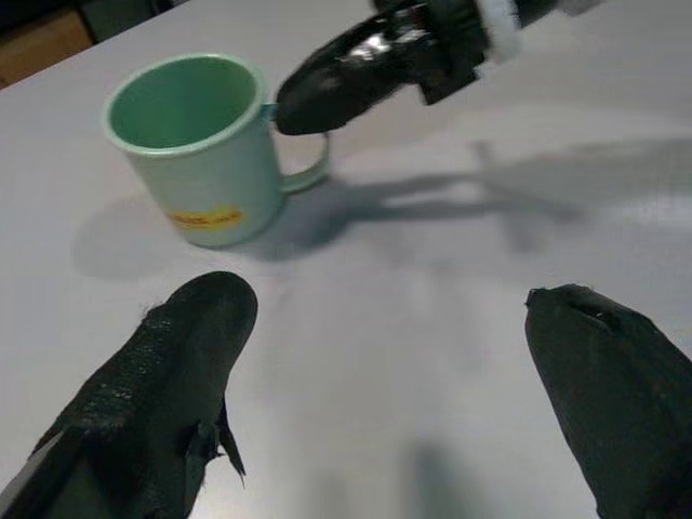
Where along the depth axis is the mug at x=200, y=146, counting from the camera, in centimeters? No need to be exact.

about 22 centimeters

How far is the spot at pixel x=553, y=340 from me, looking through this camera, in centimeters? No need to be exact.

about 9 centimeters

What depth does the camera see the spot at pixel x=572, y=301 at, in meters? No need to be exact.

about 0.09 meters

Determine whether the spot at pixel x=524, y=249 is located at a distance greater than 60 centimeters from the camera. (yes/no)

no

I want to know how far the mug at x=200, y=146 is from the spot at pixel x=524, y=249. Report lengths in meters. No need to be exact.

about 0.18 meters

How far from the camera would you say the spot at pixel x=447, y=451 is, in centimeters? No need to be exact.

about 19 centimeters

